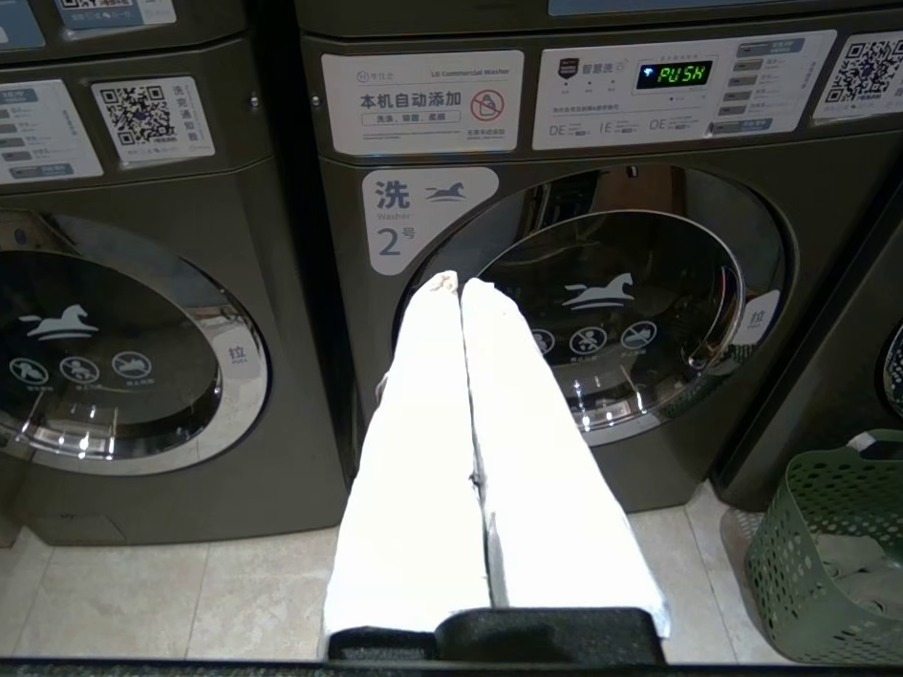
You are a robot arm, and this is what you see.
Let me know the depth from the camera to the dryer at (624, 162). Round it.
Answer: Roughly 69 cm from the viewpoint.
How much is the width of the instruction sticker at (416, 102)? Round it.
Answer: It's about 10 cm across.
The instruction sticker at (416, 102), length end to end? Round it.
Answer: 19 cm end to end.
